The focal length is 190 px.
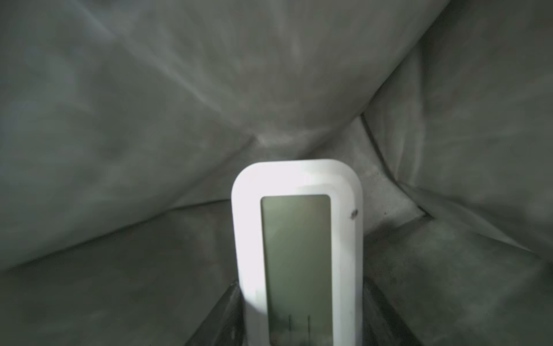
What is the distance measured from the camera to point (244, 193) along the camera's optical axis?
0.073 metres

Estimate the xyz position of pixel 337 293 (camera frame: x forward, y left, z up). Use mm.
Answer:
(73, -20, -41)

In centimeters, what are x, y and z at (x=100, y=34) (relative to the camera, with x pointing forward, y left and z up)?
(6.0, 5.7, 4.1)

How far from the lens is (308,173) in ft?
0.233

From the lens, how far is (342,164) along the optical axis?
71 millimetres

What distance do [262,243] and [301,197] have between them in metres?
0.023

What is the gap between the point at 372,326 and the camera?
0.222ft

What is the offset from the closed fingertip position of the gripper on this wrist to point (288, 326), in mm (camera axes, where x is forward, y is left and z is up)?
(-18, -1, -4)

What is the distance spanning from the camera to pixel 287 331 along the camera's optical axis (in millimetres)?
77

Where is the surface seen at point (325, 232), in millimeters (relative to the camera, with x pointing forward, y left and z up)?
(72, -16, -19)

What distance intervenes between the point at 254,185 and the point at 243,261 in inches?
1.13

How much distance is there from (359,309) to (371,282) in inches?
0.44

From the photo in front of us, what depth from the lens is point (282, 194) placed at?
0.073 meters

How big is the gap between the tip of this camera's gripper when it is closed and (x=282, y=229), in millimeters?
39

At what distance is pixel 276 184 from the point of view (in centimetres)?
7.2

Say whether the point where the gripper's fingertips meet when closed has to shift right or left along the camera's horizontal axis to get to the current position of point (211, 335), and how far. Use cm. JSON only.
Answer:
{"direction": "left", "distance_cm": 2.5}

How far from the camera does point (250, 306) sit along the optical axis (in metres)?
0.077

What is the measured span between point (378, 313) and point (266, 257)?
1.66 inches

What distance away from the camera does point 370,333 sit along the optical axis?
6.9 cm

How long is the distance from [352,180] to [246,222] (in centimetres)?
4.3
